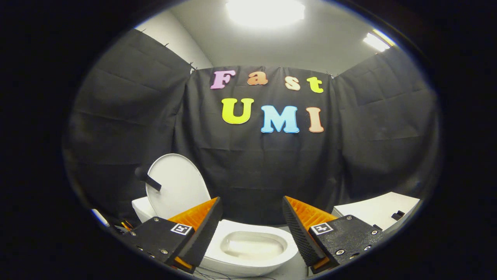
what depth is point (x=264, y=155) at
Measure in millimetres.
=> Roughly 1170 millimetres.
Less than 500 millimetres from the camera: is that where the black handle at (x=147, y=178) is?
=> yes
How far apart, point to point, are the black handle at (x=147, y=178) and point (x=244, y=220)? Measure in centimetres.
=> Estimated: 119.7 centimetres.
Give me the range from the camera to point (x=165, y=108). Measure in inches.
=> It's roughly 40.2 inches from the lens.
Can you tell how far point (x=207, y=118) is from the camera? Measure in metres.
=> Around 1.202 metres.
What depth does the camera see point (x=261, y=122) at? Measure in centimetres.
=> Maybe 120.8 centimetres.
